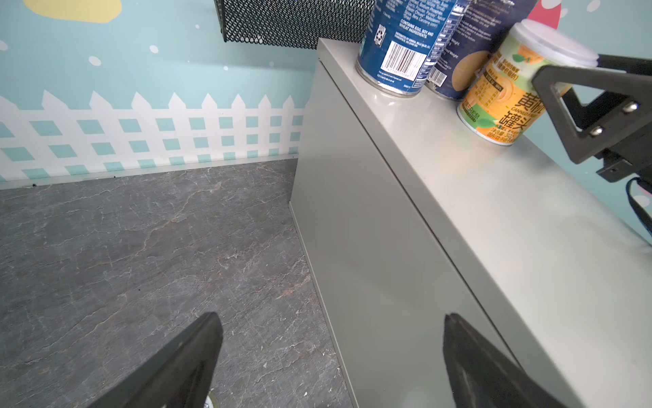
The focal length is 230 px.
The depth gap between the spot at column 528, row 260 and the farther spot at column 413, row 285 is 1.9 in.
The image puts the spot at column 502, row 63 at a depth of 8.5 in.
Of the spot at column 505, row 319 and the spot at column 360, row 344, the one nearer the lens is the spot at column 505, row 319.
